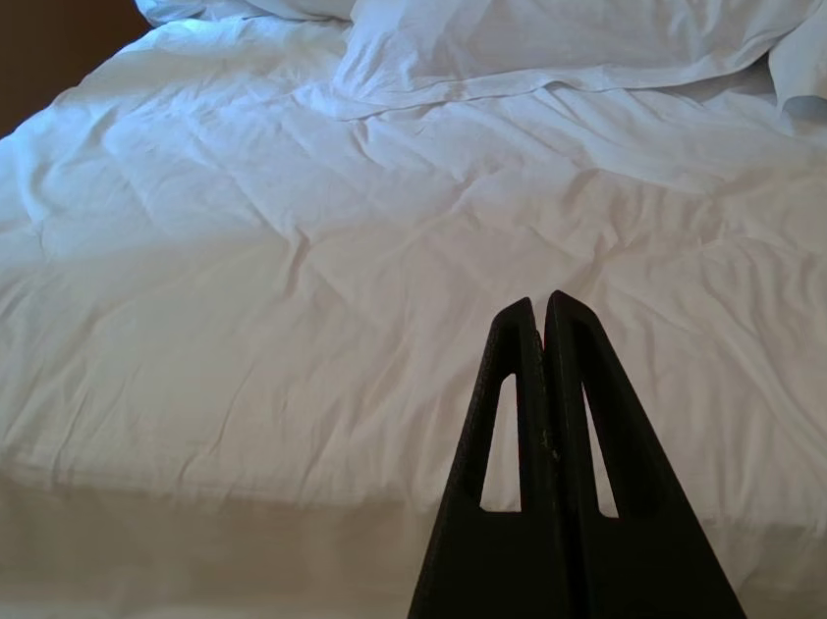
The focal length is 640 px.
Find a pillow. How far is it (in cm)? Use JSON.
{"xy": [464, 41], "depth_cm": 90.6}
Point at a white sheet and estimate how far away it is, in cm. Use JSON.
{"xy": [180, 301], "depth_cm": 60.3}
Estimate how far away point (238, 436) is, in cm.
50.6
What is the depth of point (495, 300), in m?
0.59
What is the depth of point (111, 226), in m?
0.69
